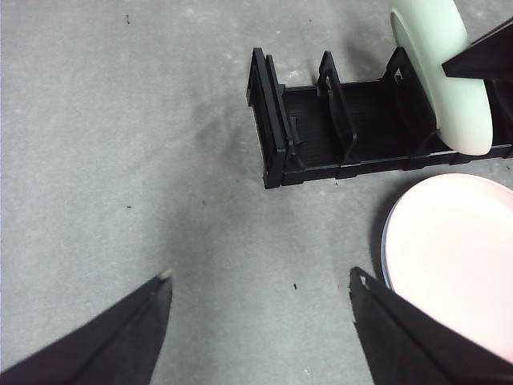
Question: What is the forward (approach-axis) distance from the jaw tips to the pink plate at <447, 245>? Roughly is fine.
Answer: 24cm.

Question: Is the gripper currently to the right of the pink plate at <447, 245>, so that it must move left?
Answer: No.

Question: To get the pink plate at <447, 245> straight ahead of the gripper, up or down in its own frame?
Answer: Down.

